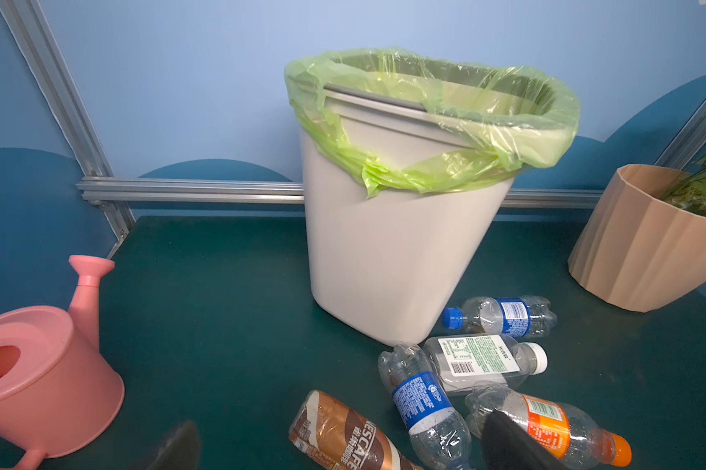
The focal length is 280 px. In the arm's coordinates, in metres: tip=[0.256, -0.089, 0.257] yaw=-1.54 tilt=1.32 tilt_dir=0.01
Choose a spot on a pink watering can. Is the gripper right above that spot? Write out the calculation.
Pink watering can: at (29, 382)
Where the gripper would land: below the image
Error right in the image ≈ -0.235 m
Error up in the image ≈ 0.080 m
Image right, in the arm's axes = (cos(yaw), sin(yaw)) = (cos(-1.54), sin(-1.54)) = (0.031, -1.000)
Image up, in the arm's axes = (-sin(yaw), cos(yaw)) = (1.000, 0.031)
Move = error right * image right + error up * image up = -0.235 * (0.031, -1.000) + 0.080 * (1.000, 0.031) = (0.073, 0.237) m
New position = tip + move = (0.256, -0.089) + (0.073, 0.237) = (0.329, 0.148) m
Length of the move = sqrt(0.073^2 + 0.237^2) = 0.248 m
Lined up (within 0.02 m)? 0.248 >= 0.02, so no
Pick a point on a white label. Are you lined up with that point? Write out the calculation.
White label: at (473, 354)
Where the gripper would land: below the image
Error right in the image ≈ 0.206 m
Error up in the image ≈ 0.170 m
Image right, in the arm's axes = (cos(yaw), sin(yaw)) = (cos(-1.54), sin(-1.54)) = (0.031, -1.000)
Image up, in the arm's axes = (-sin(yaw), cos(yaw)) = (1.000, 0.031)
Move = error right * image right + error up * image up = 0.206 * (0.031, -1.000) + 0.170 * (1.000, 0.031) = (0.176, -0.201) m
New position = tip + move = (0.256, -0.089) + (0.176, -0.201) = (0.432, -0.290) m
Length of the move = sqrt(0.176^2 + (-0.201)^2) = 0.267 m
Lined up (within 0.02 m)? 0.267 >= 0.02, so no
